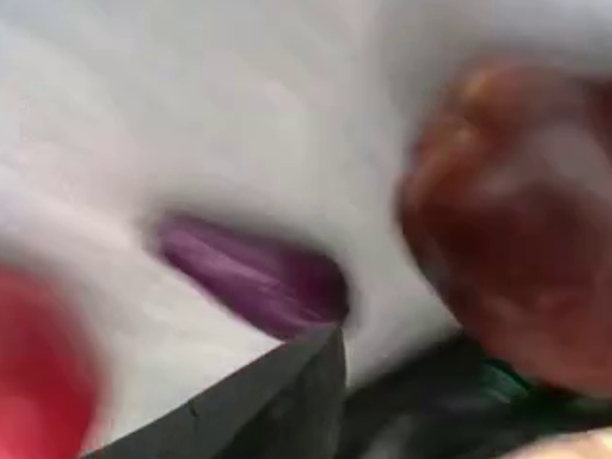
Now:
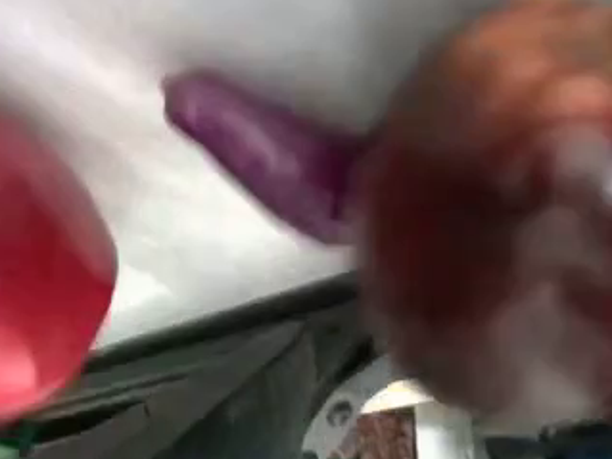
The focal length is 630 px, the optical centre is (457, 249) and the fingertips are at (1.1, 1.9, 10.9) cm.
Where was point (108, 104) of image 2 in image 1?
[106, 253]
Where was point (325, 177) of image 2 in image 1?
[291, 285]
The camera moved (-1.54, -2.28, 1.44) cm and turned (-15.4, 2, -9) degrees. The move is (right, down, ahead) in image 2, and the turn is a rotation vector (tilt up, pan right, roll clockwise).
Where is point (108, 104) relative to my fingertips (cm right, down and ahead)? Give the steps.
In image 1: (106, 253)
Lens distortion: small
Corrected for the turn = (106, 253) rotated by (15.4, -2, 9) degrees = (76, 17)
Parallax in y = 17 - 104 = -87 px
Pixels from centre = 17 - 249 = -232 px
Depth = (focal length * move down - pixels from centre * move ahead) / parallax = (630 * (-2.28) - (-232) * 1.44) / (-87) = (-1436.4 - (-334.08)) / (-87) = -1102.32 / (-87) = 12.7 cm
Right of the camera = (x - centre x) * depth / focal length = (108 - 457) * 12.7 / 630 = -7.0 cm
Down from the camera = (y - centre y) * depth / focal length = (104 - 249) * 12.7 / 630 = -2.9 cm
Offset = (right, down, depth) - fingertips = (-7.0, -2.9, 12.7) - (1.1, 1.9, 10.9) = (-8.1, -4.8, 1.8) cm
Would the fingertips close on that exact spot? no
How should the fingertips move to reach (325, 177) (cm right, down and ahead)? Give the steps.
In image 1: (291, 285)
Lens distortion: small
Corrected for the turn = (291, 285) rotated by (15.4, -2, 9) degrees = (272, 84)
Parallax in y = 84 - 177 = -93 px
Pixels from centre = 84 - 249 = -165 px
Depth = (focal length * move down - pixels from centre * move ahead) / parallax = (630 * (-2.28) - (-165) * 1.44) / (-93) = (-1436.4 - (-237.6)) / (-93) = -1198.8 / (-93) = 12.9 cm
Right of the camera = (x - centre x) * depth / focal length = (325 - 457) * 12.9 / 630 = -2.7 cm
Down from the camera = (y - centre y) * depth / focal length = (177 - 249) * 12.9 / 630 = -1.5 cm
Offset = (right, down, depth) - fingertips = (-2.7, -1.5, 12.9) - (1.1, 1.9, 10.9) = (-3.8, -3.4, 2.0) cm
Would the fingertips close on that exact spot? no
